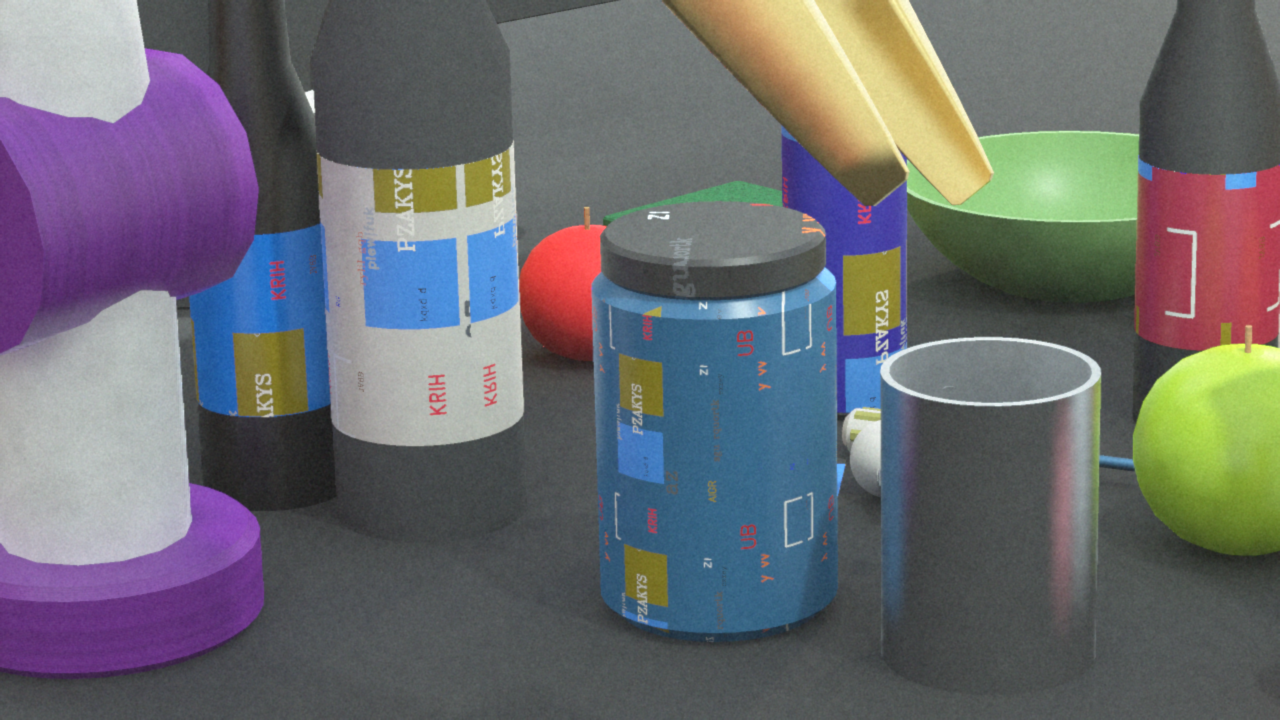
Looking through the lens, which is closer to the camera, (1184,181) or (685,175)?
(1184,181)

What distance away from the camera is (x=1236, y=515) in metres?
1.208

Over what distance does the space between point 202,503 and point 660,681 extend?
198mm

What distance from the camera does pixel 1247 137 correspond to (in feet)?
4.349

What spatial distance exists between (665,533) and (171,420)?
18.2cm

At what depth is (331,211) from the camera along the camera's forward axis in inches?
49.31

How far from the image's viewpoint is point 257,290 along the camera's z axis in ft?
4.217

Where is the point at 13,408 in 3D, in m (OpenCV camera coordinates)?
(-0.221, 0.017, 1.156)

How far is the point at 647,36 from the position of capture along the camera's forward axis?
2144 millimetres

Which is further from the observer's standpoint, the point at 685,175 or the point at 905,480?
the point at 685,175

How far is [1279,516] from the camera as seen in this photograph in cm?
120.7

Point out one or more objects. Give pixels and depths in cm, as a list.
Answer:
- jar (716, 420): 114.3 cm

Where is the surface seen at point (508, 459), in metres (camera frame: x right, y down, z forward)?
(-0.052, 0.039, 1.285)

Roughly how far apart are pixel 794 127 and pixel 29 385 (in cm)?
37.8

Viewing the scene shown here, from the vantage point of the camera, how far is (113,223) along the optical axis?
1119mm

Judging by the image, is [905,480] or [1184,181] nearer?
[905,480]

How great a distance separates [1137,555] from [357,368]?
0.307 m

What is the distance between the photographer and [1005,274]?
60.45 inches
